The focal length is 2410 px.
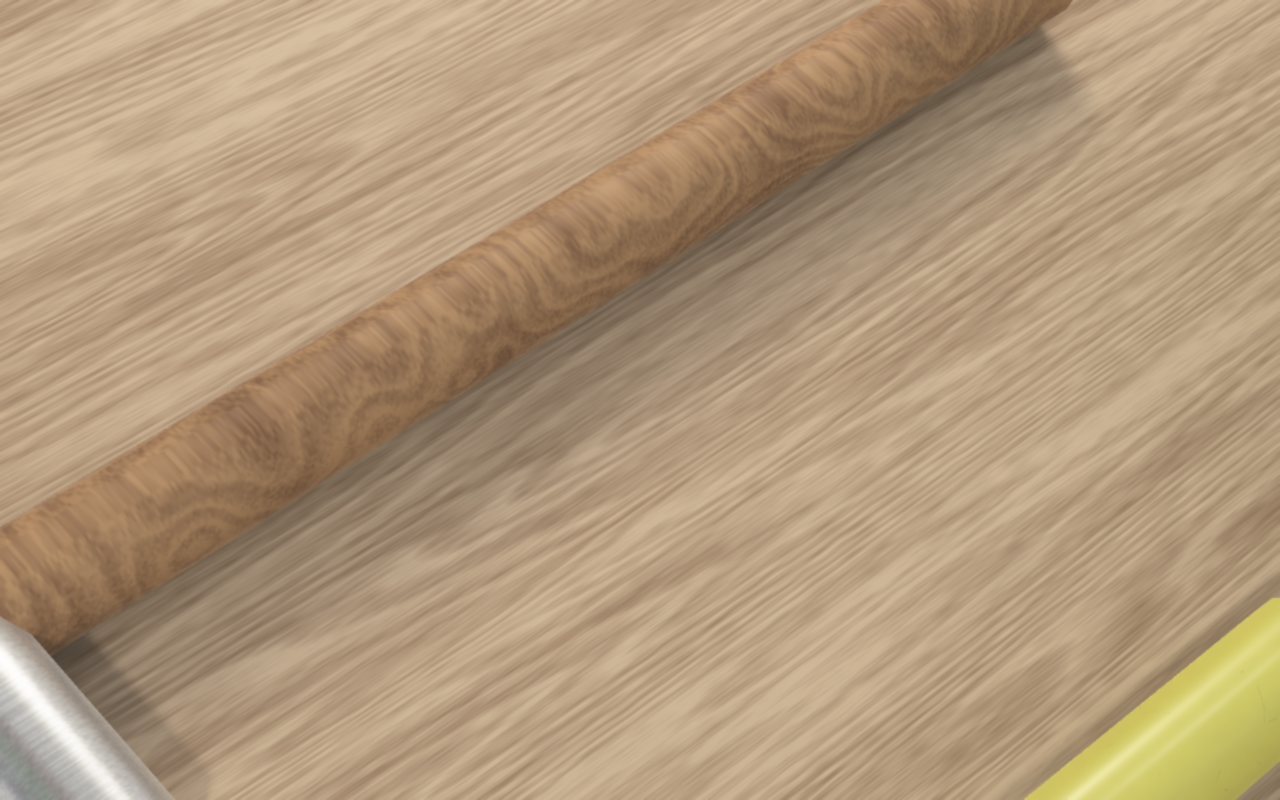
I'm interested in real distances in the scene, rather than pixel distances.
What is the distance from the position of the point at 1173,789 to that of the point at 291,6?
27.0cm

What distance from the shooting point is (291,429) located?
45.9cm

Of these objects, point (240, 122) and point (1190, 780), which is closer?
point (1190, 780)

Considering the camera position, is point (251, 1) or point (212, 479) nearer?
point (212, 479)

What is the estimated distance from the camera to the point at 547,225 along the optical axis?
1.633ft

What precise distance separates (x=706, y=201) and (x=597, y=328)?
0.036 metres

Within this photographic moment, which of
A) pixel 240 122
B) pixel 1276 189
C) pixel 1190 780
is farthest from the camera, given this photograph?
pixel 1276 189

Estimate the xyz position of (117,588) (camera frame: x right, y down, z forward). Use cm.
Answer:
(-9.6, 3.4, 44.1)

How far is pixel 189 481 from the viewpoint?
44.8 cm

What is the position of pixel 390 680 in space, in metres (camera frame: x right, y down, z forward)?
(-0.047, 0.053, 0.457)

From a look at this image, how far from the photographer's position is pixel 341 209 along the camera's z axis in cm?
52.6

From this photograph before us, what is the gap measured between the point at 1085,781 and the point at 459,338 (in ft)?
0.488

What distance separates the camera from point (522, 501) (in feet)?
1.595

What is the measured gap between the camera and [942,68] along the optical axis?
0.555 m

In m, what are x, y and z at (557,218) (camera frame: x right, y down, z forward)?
(-0.017, -0.038, 0.499)

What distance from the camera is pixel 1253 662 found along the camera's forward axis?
457 millimetres

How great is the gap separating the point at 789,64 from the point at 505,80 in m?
0.067

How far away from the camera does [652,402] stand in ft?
1.661

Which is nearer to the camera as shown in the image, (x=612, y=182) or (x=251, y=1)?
(x=612, y=182)

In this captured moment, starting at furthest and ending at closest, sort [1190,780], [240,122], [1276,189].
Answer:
1. [1276,189]
2. [240,122]
3. [1190,780]

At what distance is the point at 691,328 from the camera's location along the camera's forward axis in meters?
0.520

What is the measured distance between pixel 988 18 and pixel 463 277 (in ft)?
0.502

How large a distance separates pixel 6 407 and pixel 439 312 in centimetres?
8.9
